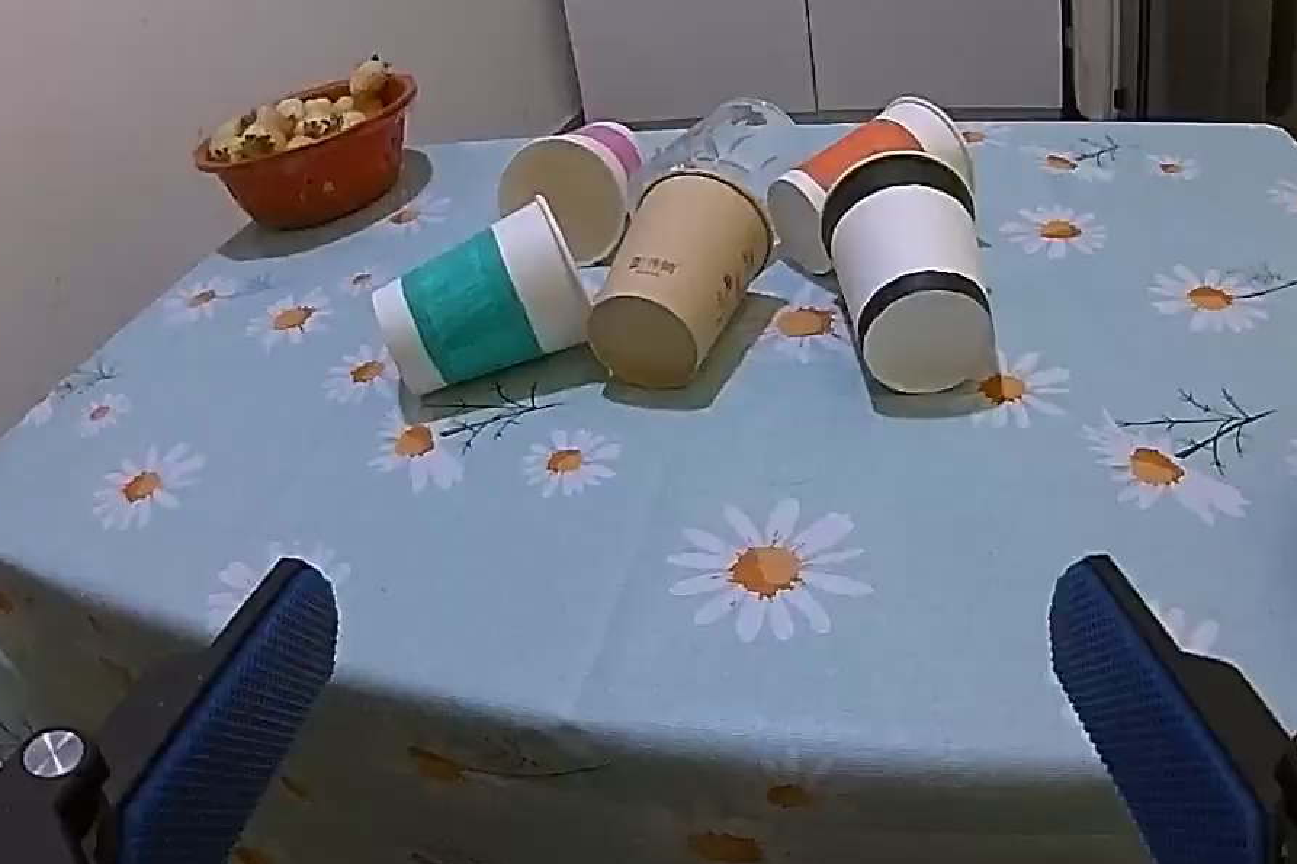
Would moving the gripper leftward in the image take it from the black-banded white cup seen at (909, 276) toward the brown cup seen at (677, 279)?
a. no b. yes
b. yes
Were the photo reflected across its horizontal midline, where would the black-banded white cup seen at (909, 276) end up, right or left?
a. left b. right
b. right
